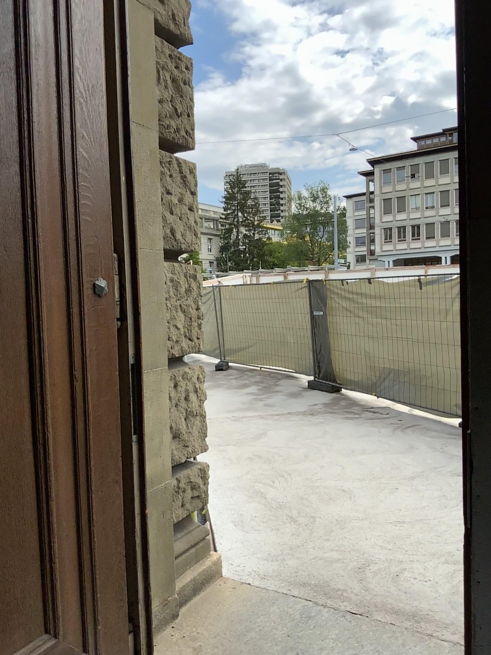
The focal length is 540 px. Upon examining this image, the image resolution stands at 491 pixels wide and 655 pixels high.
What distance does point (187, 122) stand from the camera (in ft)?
8.55

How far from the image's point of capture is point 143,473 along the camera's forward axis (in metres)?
2.03

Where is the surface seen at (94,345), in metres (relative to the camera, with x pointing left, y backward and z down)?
(0.49, -1.75, 0.06)

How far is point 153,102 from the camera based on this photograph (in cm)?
236

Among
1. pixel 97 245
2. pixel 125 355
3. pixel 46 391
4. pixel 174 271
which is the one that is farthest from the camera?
pixel 174 271

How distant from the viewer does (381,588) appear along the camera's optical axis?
267 cm

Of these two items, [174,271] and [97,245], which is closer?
[97,245]

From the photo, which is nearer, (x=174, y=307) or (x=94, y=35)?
(x=94, y=35)

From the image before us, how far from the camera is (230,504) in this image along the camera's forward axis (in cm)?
395

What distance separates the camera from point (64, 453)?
1.63 metres

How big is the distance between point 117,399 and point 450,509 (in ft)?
9.19

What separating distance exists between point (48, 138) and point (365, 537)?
2.83 metres

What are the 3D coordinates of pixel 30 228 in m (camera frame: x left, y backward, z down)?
(0.60, -1.52, -0.27)

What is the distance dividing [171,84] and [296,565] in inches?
99.9

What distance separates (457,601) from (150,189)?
93.0 inches

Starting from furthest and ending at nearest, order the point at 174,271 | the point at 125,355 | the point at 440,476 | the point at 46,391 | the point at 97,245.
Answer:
the point at 440,476 > the point at 174,271 > the point at 125,355 > the point at 97,245 > the point at 46,391

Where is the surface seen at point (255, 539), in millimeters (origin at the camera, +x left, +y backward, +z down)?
(-56, -3305, 1299)

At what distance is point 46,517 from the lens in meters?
1.57

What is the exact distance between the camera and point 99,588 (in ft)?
5.79

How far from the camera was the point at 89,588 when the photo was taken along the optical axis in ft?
5.66

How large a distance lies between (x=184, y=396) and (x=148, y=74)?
1.45m

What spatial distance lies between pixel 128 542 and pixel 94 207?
1154 millimetres
